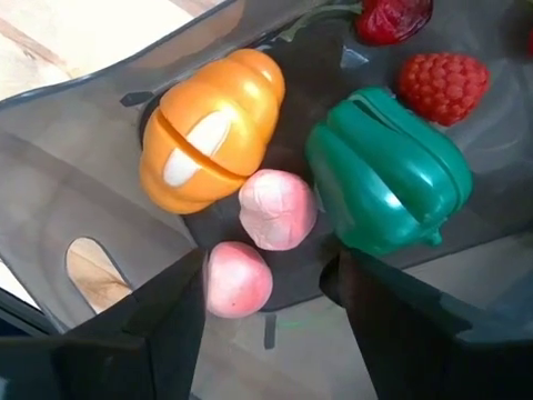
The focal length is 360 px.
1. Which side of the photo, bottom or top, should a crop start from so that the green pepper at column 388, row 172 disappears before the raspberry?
bottom
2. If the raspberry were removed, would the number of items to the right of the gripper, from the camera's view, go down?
yes
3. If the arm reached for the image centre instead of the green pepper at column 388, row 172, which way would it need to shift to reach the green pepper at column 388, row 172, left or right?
right
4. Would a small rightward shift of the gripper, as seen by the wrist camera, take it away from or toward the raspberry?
toward
